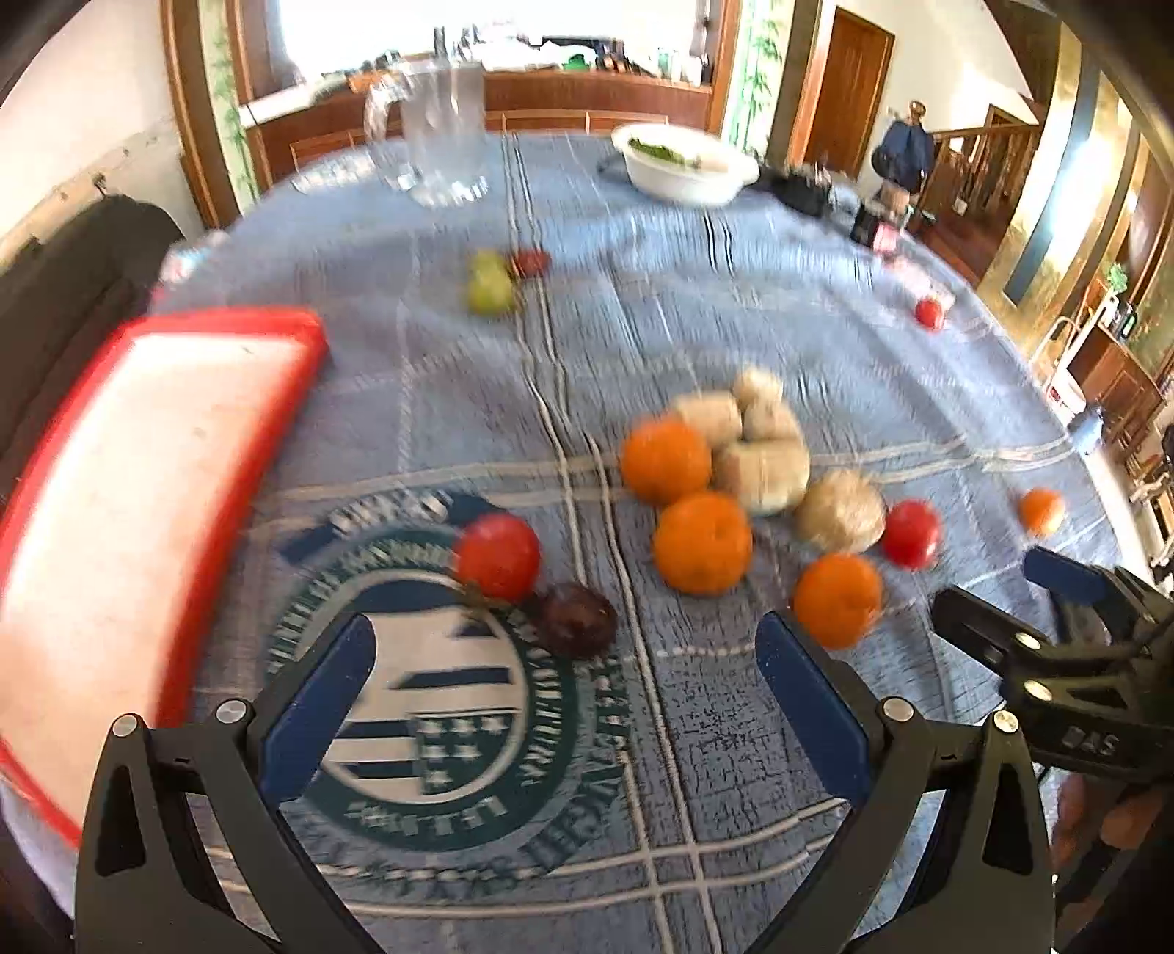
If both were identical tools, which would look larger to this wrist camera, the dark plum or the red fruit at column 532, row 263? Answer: the dark plum
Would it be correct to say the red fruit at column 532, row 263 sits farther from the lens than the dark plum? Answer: yes
